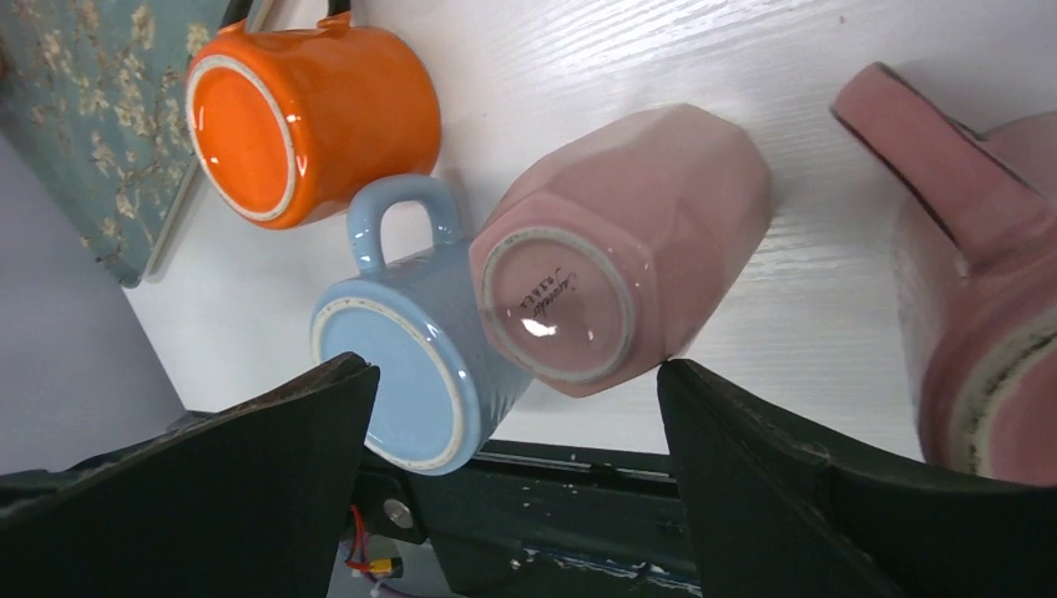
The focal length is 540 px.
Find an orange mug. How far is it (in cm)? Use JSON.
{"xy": [313, 111], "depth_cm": 21.5}
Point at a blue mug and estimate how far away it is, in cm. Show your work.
Pixel: (398, 317)
Opposite edges: (352, 202), (463, 463)
Apparent size = √((463 − 352)² + (463 − 202)²) = 284 px
Actual size ≈ 12.6 cm
Distance = focal length × actual size / apparent size = 540 × 12.6 / 284 = 24.0 cm
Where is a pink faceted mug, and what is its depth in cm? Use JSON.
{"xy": [977, 224], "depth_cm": 10.8}
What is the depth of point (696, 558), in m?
0.118
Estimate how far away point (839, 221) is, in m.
0.206
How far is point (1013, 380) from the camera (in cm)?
9.8
